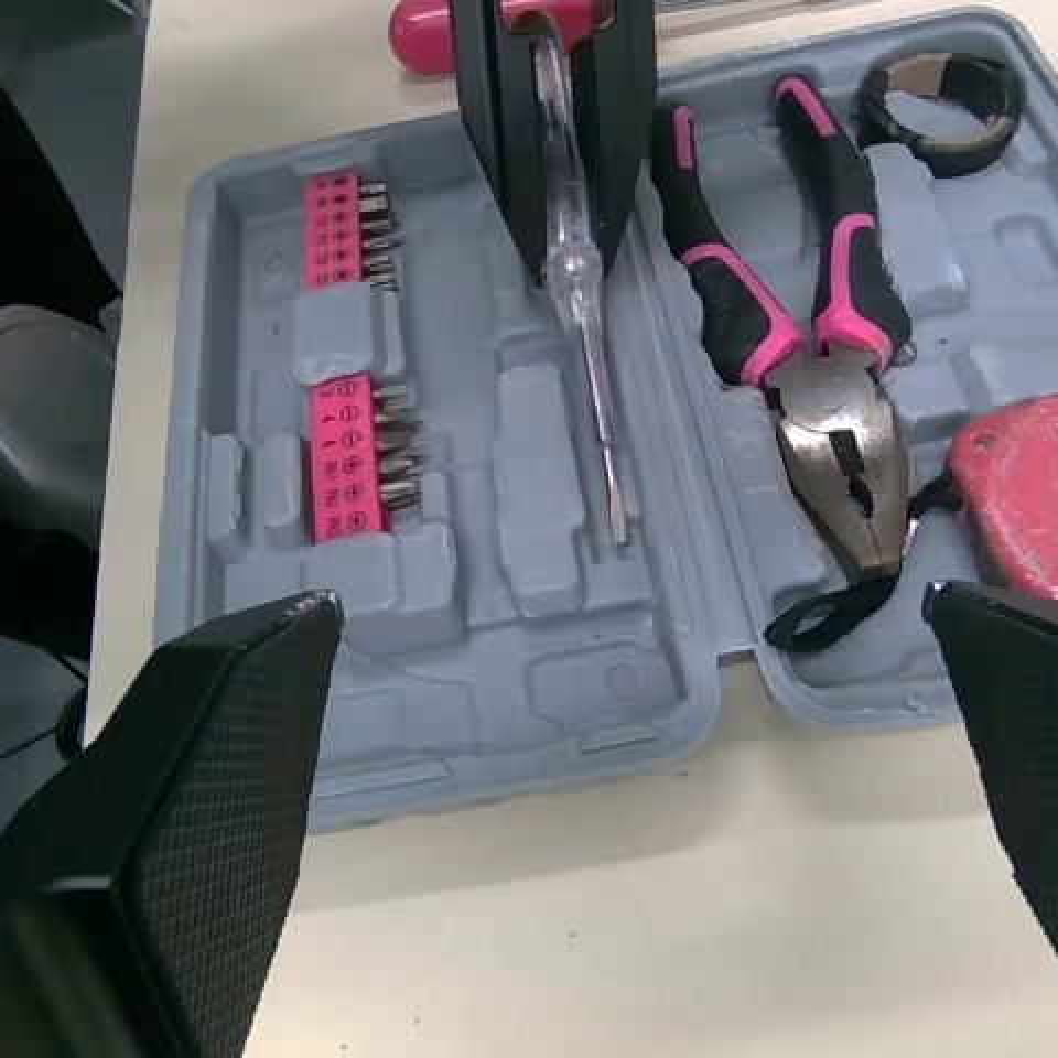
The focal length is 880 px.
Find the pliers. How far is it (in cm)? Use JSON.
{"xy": [838, 430], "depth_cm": 19.7}
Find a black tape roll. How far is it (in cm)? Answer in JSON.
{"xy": [975, 82], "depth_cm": 24.6}
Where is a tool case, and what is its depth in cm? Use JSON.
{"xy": [519, 655], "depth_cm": 19.3}
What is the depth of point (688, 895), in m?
0.172
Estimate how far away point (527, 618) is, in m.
0.192
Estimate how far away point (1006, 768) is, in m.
0.086
